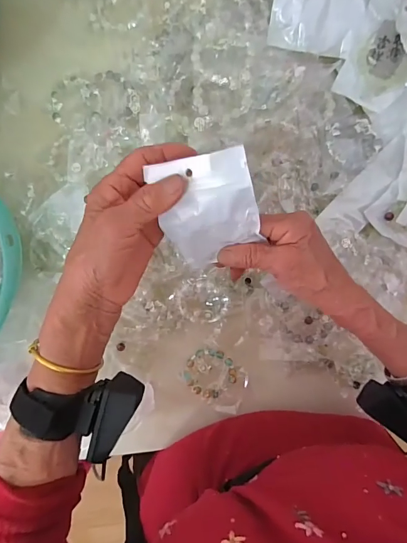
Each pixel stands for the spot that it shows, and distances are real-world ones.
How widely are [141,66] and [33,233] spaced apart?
21.7 cm

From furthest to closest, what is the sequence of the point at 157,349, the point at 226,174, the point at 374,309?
the point at 157,349, the point at 374,309, the point at 226,174

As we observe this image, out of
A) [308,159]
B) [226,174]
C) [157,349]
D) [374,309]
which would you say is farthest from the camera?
[157,349]

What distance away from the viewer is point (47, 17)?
1.314 ft

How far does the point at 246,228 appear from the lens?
0.948ft

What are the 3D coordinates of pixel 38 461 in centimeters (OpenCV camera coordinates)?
(-12.0, 13.8, 26.4)

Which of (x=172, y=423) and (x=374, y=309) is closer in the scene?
(x=374, y=309)

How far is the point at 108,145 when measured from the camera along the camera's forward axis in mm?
390

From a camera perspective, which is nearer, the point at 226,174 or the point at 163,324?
the point at 226,174

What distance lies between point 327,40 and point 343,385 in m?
0.394

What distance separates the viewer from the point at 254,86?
36.1 cm

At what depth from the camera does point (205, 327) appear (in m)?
0.425

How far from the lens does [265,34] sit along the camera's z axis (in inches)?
15.11

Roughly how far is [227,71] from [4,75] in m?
0.257

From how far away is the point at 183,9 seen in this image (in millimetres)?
398

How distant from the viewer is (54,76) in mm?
403

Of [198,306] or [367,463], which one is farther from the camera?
[198,306]

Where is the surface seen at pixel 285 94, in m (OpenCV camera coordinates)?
(0.083, -0.180, 0.362)

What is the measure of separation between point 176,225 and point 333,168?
0.218 metres

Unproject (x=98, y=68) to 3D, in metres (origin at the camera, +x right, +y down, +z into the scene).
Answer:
(-0.118, -0.229, 0.399)

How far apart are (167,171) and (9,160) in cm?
25.0

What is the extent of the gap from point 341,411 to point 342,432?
0.133 feet

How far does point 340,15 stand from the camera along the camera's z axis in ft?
1.232
